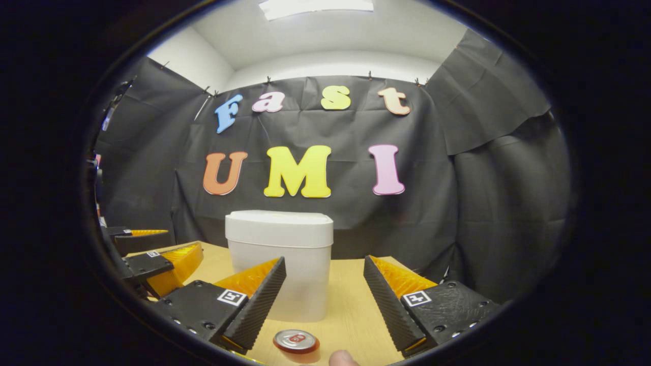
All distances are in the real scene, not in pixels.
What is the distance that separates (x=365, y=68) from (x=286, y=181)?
125.9cm

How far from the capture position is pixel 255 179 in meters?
0.832

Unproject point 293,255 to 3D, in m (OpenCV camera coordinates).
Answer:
(-0.059, 0.128, 0.248)

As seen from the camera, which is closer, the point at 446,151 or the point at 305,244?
the point at 305,244

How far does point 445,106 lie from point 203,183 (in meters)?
1.667

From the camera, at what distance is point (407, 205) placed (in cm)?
75.9

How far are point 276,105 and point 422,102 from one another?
3.217 ft

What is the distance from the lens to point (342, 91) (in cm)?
91.0

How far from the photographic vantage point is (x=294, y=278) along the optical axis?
0.803 feet

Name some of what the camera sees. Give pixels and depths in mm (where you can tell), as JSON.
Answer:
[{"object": "red pop can", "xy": [296, 342]}, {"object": "bin", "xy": [303, 274], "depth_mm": 249}]

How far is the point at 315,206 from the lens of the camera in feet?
2.644

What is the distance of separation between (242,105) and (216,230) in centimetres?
99.0

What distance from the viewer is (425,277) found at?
0.695 m

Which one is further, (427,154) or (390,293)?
(427,154)

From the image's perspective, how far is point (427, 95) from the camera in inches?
32.08

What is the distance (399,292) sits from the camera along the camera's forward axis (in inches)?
2.92

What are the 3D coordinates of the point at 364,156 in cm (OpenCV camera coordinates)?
(19.1, -19.2, 82.4)

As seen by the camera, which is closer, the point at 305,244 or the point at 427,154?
the point at 305,244
